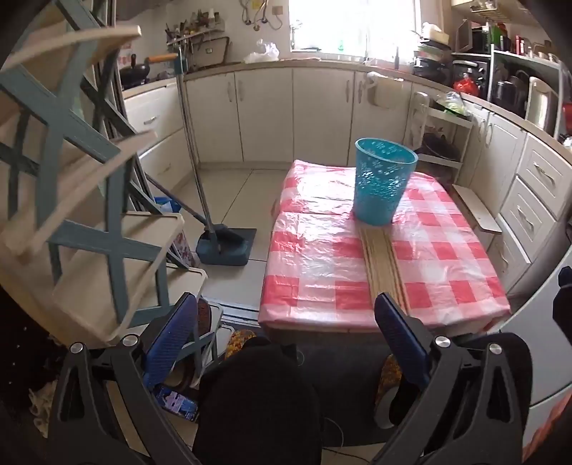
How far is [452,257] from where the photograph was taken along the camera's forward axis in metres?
0.369

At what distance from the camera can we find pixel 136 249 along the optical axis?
0.244m

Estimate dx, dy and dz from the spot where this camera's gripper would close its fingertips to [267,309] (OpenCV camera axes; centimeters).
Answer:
(-2.4, 7.6, 17.5)

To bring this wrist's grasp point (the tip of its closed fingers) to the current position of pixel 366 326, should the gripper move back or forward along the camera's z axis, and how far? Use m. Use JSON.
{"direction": "forward", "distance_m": 0.149}

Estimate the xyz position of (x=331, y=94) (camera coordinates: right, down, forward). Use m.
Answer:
(0.282, -0.831, 1.121)

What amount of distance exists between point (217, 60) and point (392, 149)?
1.684 meters

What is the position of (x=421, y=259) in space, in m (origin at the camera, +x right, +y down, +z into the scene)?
(0.270, 0.053, 0.373)

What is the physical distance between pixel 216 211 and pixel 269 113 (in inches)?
27.79

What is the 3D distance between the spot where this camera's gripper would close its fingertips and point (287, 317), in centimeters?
18.5

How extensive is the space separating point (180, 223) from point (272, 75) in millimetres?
1191

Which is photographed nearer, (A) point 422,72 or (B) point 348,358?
(B) point 348,358

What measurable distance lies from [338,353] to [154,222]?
0.653 metres

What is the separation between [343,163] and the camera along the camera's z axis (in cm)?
143.3

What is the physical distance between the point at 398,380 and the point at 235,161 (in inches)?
62.80

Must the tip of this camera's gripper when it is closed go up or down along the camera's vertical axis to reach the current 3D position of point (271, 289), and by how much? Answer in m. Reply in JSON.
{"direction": "down", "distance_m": 0.053}

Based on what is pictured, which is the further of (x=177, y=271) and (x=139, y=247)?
(x=177, y=271)

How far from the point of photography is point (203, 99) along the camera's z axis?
1.224 meters

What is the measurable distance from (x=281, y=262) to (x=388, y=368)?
0.515 meters

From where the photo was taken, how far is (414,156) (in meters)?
0.375

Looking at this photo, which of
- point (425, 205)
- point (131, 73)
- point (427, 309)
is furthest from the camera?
point (131, 73)

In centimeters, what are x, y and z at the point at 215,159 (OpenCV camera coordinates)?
(-52.6, -55.7, 154.9)

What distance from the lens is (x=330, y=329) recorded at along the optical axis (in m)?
0.284

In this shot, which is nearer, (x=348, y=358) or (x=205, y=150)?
(x=348, y=358)

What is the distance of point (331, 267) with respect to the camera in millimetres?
370

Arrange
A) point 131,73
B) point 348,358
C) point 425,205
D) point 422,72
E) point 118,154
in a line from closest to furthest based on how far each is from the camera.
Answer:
1. point 118,154
2. point 425,205
3. point 348,358
4. point 131,73
5. point 422,72

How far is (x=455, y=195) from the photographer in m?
0.907

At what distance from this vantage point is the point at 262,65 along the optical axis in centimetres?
104.6
